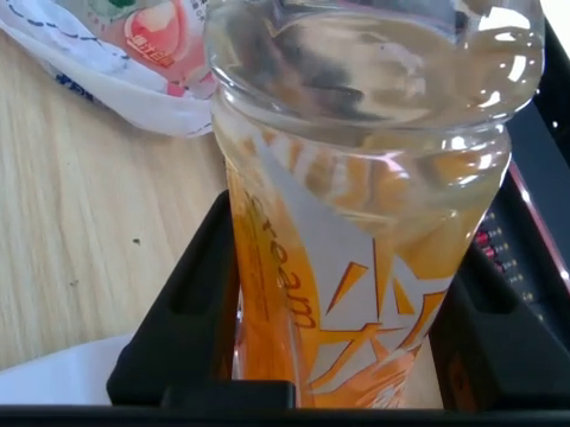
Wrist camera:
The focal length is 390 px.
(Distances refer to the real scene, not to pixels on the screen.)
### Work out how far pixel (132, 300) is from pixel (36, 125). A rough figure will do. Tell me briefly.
roughly 12 cm

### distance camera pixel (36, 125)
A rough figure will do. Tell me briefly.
Depth: 23 cm.

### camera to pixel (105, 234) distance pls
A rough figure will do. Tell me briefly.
The depth is 25 cm.

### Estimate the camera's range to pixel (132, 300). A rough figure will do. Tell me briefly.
Around 25 cm.

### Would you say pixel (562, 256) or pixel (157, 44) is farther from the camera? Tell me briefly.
Pixel (562, 256) is deeper.

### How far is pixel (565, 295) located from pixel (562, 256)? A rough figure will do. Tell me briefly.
The distance is about 22 cm.

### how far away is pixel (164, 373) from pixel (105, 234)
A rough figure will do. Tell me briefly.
Approximately 20 cm.

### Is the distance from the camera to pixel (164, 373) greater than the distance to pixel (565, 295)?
No.

